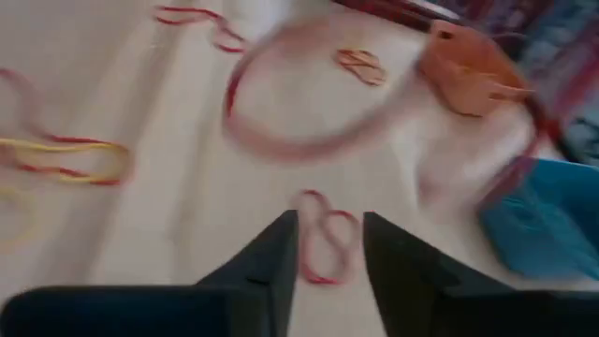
closer to viewer point [490, 138] vs point [131, 72] = point [131, 72]
shallower of point [435, 41] and point [114, 231] = point [114, 231]
point [114, 231] → point [435, 41] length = 0.462 meters
camera depth of point [24, 62] = 0.239 meters
point [266, 126] depth from viewpoint = 0.283 meters
